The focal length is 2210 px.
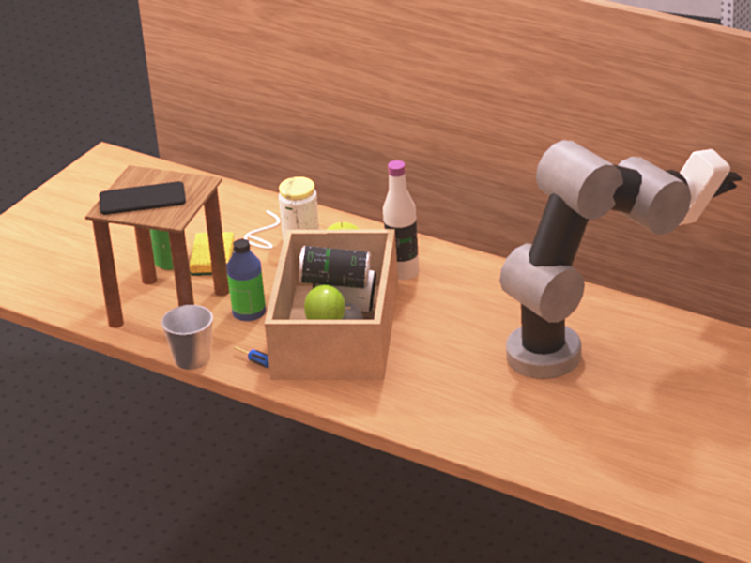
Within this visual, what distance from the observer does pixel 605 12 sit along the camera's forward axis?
3961 millimetres

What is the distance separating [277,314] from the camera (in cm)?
387.0

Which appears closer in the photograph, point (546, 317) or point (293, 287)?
point (546, 317)

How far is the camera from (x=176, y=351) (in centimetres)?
388.4

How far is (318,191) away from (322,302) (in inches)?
30.20

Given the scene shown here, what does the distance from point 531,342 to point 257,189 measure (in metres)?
0.832

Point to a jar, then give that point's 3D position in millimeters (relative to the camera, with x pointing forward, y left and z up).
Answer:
(298, 205), at (4151, 144, 144)

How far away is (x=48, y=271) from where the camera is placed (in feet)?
13.782

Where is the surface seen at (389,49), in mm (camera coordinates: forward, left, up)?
(4289, -26, 451)

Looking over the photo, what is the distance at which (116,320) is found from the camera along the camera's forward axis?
13.186ft

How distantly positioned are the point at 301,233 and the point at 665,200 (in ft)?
2.294

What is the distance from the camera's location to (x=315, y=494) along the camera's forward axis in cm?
462.2

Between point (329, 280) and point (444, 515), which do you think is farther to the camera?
point (444, 515)

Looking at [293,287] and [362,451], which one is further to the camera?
[362,451]

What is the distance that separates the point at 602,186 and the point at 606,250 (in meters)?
0.572

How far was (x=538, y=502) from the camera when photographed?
3.576 m

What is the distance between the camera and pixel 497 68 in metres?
4.165

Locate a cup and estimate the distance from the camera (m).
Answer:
[189, 335], 3.848 m

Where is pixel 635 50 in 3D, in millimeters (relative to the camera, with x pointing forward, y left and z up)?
(3966, -466, 416)
